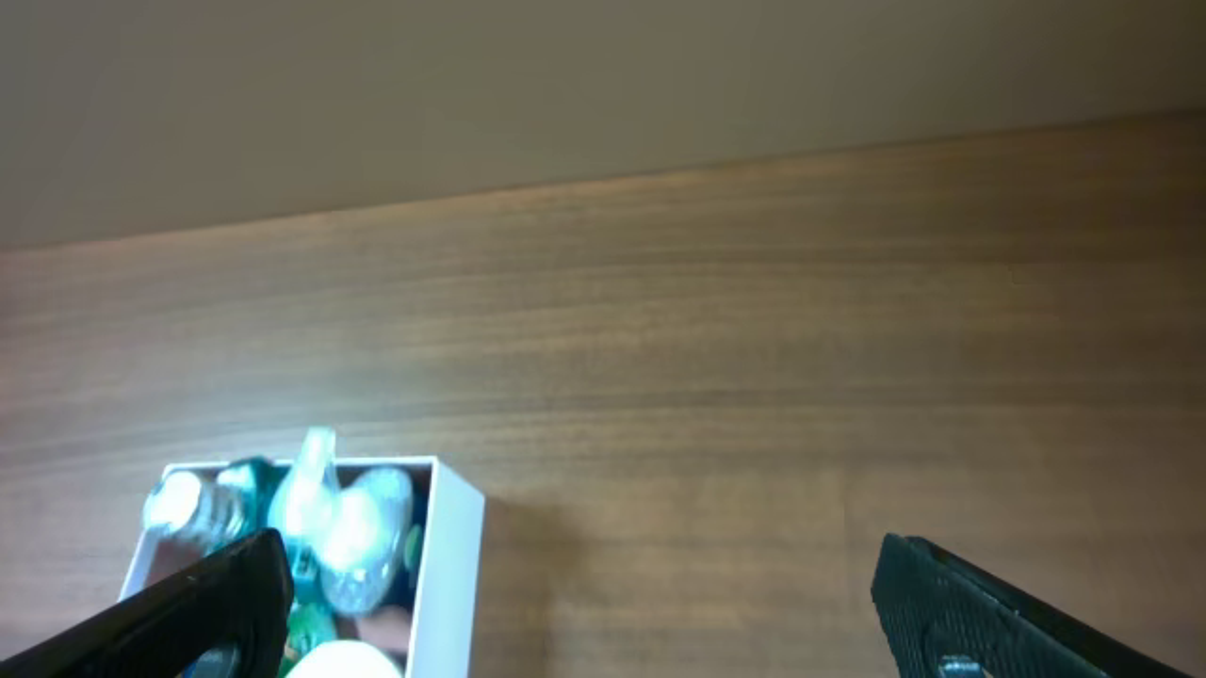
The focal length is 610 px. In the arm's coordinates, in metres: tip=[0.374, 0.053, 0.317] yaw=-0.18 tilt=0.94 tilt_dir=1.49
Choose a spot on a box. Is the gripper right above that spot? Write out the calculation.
Box: at (441, 624)
Spot straight below the gripper: (670, 644)
Error right in the picture ≈ -0.130 m
Error up in the picture ≈ 0.009 m
Picture right, in the arm's axes = (cos(yaw), sin(yaw)) = (cos(-0.18), sin(-0.18)) = (0.984, -0.179)
Picture up, in the arm's axes = (-sin(yaw), cos(yaw)) = (0.179, 0.984)
Move = error right × picture right + error up × picture up = -0.130 × (0.984, -0.179) + 0.009 × (0.179, 0.984) = (-0.126, 0.032) m
New position = tip + move = (0.374, 0.053) + (-0.126, 0.032) = (0.248, 0.085) m
Distance to move = √((-0.126)² + 0.032²) = 0.130 m
Lined up (within 0.02 m)? 0.130 ≥ 0.02, so no
